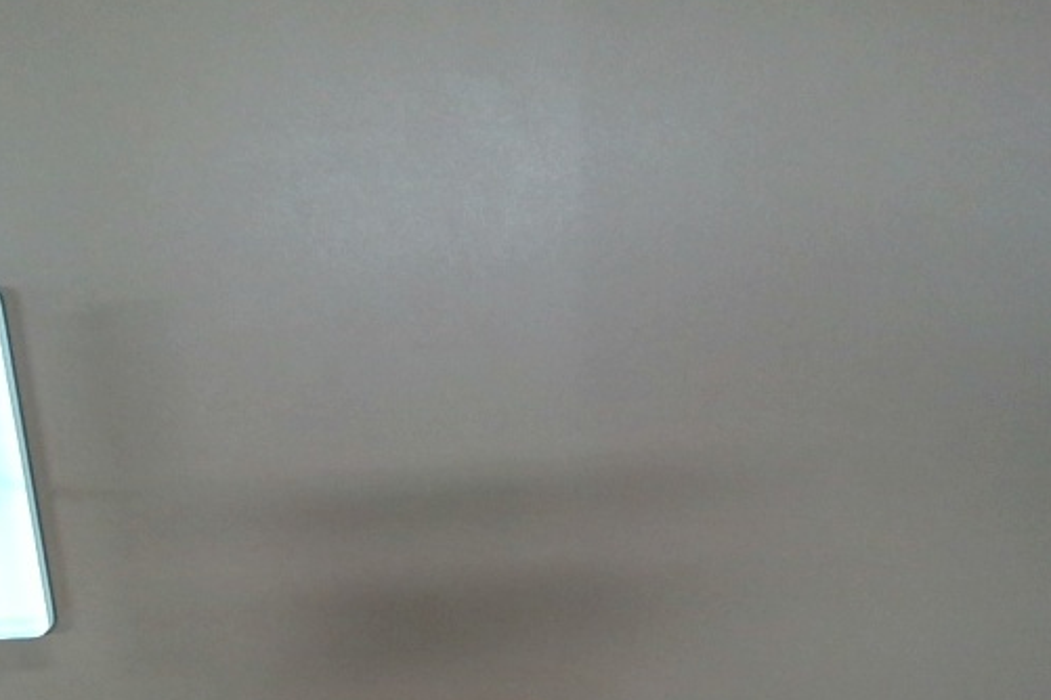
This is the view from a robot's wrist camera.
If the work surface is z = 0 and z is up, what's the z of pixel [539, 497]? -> It's 0.0 inches up.
